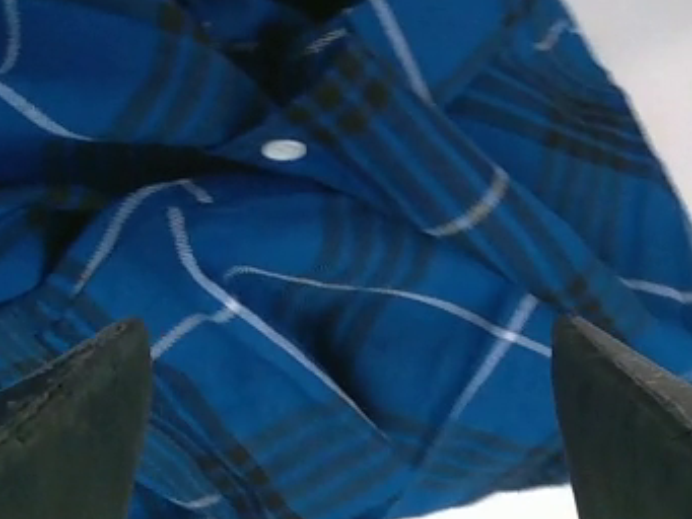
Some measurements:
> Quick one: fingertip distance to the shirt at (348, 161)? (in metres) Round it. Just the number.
0.08
